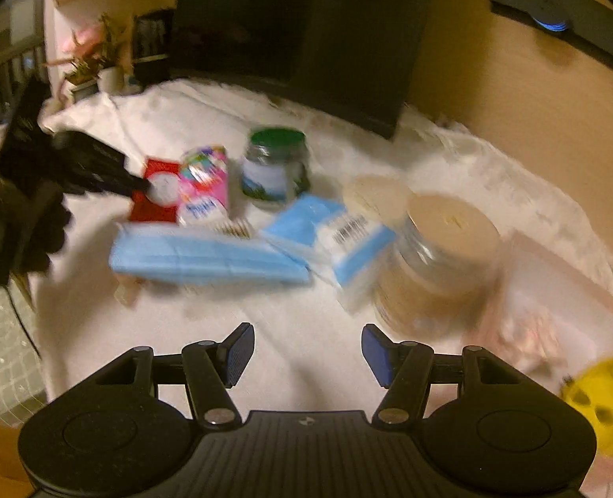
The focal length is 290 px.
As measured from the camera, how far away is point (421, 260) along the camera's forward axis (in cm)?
18.1

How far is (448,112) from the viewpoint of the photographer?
375 millimetres

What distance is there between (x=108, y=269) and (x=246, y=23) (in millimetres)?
456

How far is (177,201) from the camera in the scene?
30.6cm

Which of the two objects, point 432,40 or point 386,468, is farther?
point 432,40

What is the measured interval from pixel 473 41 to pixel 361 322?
405 millimetres

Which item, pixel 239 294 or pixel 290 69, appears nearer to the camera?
pixel 239 294

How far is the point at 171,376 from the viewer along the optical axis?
0.258ft

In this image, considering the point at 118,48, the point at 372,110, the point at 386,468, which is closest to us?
the point at 386,468

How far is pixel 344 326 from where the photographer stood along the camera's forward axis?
236mm

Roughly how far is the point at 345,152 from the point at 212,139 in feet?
0.643

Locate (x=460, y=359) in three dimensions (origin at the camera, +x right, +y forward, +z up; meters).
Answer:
(0.049, 0.081, -0.035)

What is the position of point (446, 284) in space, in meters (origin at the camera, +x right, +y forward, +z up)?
(0.092, 0.180, -0.023)

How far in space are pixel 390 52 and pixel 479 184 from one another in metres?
0.201

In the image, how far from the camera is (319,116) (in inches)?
17.68

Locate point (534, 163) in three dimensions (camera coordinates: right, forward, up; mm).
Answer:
(315, 306, 121)

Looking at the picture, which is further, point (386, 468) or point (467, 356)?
point (467, 356)

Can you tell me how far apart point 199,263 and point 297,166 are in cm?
15.6

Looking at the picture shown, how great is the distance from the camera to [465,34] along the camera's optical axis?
291 mm

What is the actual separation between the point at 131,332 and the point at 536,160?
508 millimetres

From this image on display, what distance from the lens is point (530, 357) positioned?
0.574 ft

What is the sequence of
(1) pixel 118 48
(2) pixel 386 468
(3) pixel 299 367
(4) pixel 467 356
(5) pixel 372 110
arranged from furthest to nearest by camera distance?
(1) pixel 118 48 > (5) pixel 372 110 > (3) pixel 299 367 > (4) pixel 467 356 > (2) pixel 386 468

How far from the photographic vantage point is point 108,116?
54.4cm
